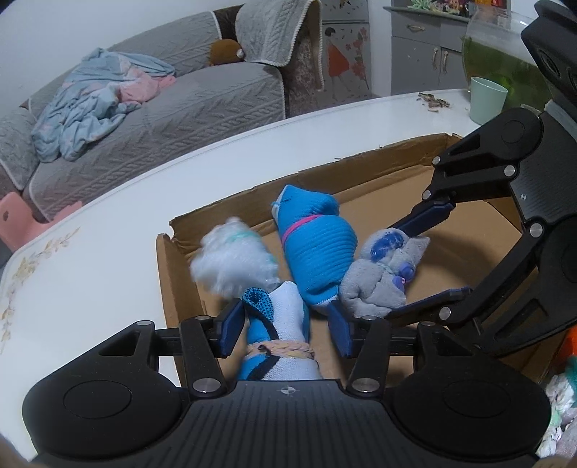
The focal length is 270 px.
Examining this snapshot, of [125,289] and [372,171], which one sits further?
[372,171]

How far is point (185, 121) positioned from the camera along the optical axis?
88.2cm

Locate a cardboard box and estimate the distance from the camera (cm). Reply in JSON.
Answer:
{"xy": [361, 169], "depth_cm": 24.8}

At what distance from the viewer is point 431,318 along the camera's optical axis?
0.13 m

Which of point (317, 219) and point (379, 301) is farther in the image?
point (317, 219)

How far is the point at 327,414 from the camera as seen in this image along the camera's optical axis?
0.05 m

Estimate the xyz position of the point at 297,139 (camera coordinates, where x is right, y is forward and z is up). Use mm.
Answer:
(12, 361, 148)

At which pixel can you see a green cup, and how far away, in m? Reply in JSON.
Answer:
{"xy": [487, 101], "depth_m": 0.327}

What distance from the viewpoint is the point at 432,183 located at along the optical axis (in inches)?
6.27

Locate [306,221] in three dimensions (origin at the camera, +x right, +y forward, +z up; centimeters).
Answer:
(1.2, 18.4, 1.5)

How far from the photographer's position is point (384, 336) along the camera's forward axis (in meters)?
0.09

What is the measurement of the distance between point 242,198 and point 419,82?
4.629 feet

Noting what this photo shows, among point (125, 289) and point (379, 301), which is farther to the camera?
point (125, 289)

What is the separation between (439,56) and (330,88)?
2.081 feet

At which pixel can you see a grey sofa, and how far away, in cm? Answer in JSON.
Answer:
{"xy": [162, 119], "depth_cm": 84.4}

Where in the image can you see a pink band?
(299,224)

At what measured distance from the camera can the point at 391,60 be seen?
117.7cm

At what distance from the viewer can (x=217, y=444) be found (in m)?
0.04

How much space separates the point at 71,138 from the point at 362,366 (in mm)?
1149

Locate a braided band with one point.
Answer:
(284,348)

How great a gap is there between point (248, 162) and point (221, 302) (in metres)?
0.20

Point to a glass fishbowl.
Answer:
[505,54]

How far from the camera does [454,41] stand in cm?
78.3
